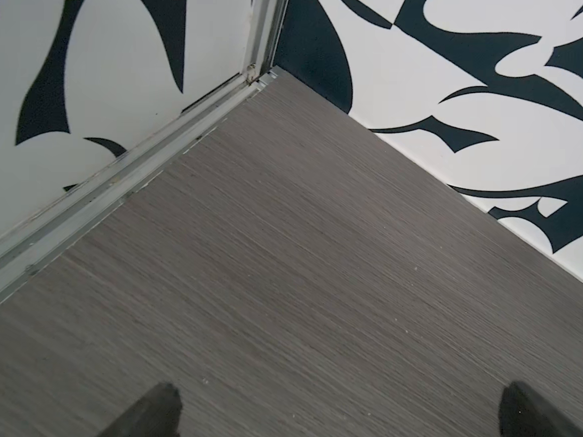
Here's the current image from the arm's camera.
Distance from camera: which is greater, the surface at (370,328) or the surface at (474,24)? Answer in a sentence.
I think the surface at (474,24).
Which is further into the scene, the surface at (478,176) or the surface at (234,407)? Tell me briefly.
The surface at (478,176), by depth.
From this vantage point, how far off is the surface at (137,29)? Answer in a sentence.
That's 12.8 inches.
